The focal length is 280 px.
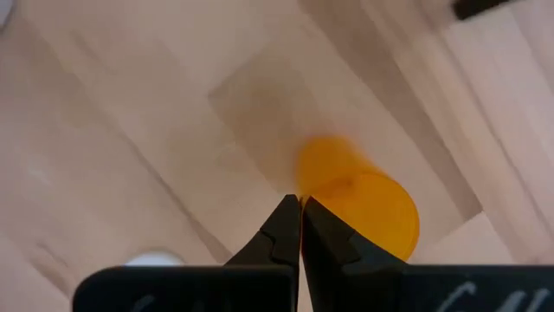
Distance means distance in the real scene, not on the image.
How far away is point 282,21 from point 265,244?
11.9cm

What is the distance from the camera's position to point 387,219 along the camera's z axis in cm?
14.5

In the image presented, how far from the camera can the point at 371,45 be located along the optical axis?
149 millimetres

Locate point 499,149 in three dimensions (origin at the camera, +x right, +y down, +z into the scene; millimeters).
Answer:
(134, -5, 166)

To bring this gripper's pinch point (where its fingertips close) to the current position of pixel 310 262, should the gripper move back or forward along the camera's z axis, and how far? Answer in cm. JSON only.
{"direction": "back", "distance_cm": 2.5}

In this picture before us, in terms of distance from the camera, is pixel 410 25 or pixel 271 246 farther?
pixel 410 25

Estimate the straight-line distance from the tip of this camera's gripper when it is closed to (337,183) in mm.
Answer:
49

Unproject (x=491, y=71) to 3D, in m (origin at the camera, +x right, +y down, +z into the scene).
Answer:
(0.121, -0.049, 0.156)

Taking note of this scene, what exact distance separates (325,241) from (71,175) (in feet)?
0.49

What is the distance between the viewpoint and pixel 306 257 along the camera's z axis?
0.09 metres

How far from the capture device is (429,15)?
5.83 inches

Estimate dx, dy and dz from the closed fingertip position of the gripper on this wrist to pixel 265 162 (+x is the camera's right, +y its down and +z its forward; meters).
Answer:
(-0.016, -0.016, 0.048)

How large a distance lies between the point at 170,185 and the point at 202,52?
7.4 centimetres

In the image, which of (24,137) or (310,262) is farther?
(24,137)

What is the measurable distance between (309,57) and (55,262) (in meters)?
0.18

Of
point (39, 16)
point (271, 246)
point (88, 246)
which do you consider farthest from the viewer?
point (88, 246)

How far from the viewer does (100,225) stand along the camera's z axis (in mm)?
158

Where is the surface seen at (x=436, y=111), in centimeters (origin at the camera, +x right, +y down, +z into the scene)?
(9.2, -2.6, 15.9)

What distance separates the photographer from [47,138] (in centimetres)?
14.7

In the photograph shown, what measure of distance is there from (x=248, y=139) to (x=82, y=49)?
3.71 inches

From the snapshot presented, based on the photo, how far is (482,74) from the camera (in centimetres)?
15.6

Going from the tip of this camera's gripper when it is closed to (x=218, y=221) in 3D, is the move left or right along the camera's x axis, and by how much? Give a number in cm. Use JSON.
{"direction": "left", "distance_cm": 4.3}

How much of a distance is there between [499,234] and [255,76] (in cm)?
18.1

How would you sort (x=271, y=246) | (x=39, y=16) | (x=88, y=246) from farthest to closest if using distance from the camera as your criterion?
(x=88, y=246), (x=39, y=16), (x=271, y=246)

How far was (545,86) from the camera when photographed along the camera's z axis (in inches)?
6.30

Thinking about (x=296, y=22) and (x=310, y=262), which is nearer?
(x=310, y=262)

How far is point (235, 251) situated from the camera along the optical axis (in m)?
0.17
